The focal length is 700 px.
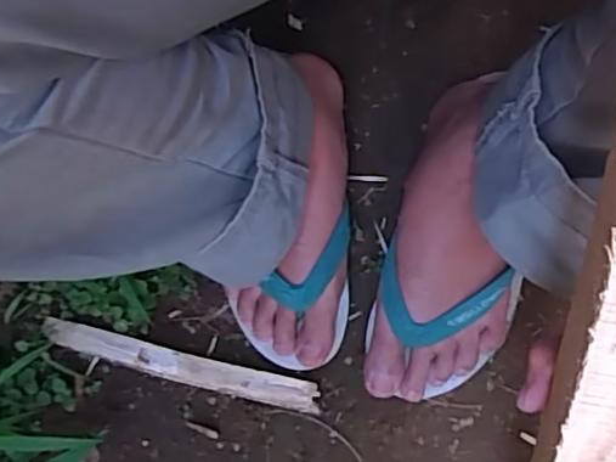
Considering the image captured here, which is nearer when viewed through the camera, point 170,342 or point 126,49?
point 126,49

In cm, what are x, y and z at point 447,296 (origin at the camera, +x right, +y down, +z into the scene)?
(10.3, 4.8, 51.6)

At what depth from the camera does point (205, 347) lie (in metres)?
0.587

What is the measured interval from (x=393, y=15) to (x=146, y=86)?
0.341 meters

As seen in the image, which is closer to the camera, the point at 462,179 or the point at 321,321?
the point at 462,179

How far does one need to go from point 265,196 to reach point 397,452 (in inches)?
9.26

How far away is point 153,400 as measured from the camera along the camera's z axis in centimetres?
57.6

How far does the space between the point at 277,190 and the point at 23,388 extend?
281 millimetres

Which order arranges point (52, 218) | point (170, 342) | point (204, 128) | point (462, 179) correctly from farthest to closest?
point (170, 342) → point (462, 179) → point (204, 128) → point (52, 218)

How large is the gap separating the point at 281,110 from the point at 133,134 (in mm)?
160

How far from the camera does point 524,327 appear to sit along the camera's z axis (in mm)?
560

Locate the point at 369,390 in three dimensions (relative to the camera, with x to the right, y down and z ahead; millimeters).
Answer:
(47, 122, 533)

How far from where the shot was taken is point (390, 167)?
1.951 ft

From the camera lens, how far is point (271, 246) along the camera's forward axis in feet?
1.528

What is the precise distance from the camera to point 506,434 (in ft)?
1.772

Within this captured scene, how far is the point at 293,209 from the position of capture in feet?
1.538

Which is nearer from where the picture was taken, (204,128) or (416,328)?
(204,128)

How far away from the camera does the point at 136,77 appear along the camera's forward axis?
316mm

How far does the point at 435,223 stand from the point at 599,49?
211 mm

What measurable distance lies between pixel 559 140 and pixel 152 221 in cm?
22.4

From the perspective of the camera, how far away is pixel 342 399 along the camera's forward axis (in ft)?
1.824

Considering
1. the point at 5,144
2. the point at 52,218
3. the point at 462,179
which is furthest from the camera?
the point at 462,179

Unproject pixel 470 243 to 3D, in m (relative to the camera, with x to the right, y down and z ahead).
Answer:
(0.117, 0.009, 0.502)
